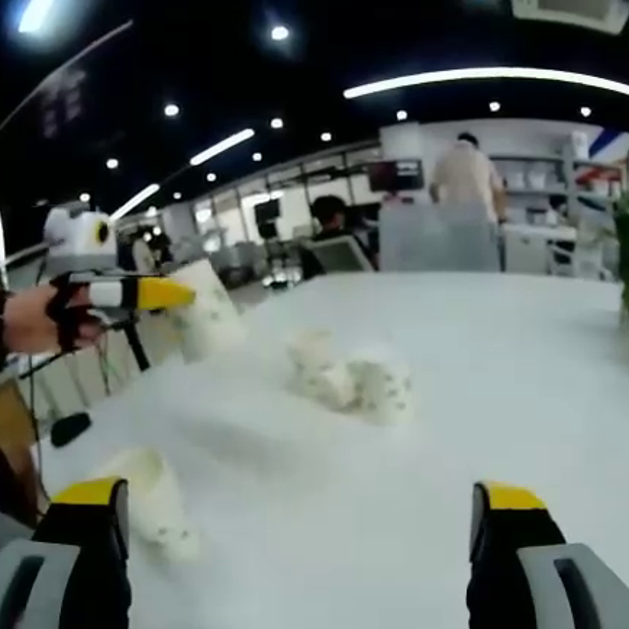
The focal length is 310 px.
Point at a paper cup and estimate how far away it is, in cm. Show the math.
Position in the image: (209, 323)
Edges: (173, 322), (229, 298)
Size in the image = sqrt((229 - 173)^2 + (322 - 298)^2) = 61 px
True size ≈ 5.6 cm
Depth = focal length * true size / size in the image = 310 * 5.6 / 61 = 28.5 cm
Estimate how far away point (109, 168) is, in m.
3.575
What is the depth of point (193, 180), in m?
5.383
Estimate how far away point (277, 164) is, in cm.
543.0
